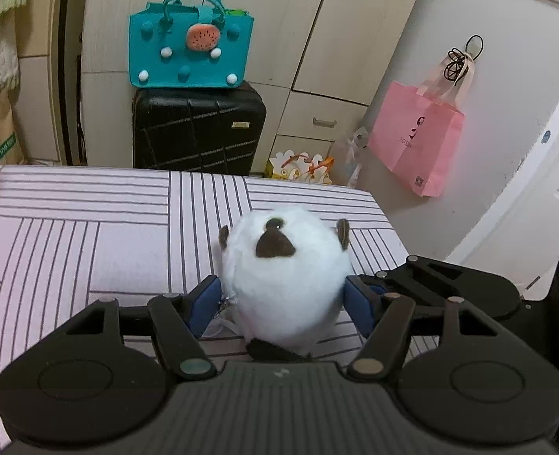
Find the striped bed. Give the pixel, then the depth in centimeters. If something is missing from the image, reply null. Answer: (79, 245), 17.7cm
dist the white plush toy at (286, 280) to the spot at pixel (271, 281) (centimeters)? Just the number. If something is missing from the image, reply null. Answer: 0.7
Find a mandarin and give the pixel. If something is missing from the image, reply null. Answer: null
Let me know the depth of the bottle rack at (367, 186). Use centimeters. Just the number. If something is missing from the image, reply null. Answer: null
